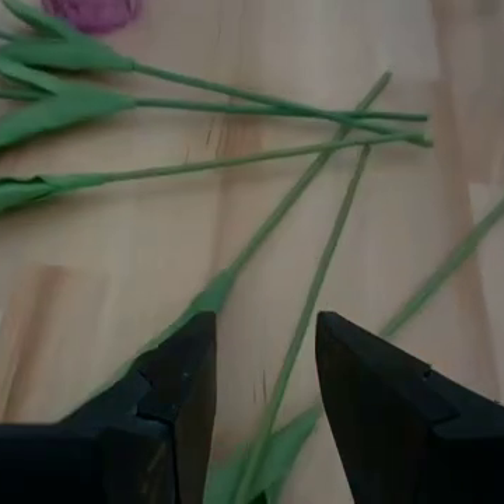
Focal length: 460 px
How far would my fingertips travel in a straight line to get to the thin green stem located at 312,300 in cm? Format: JSON -> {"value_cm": 11.9}
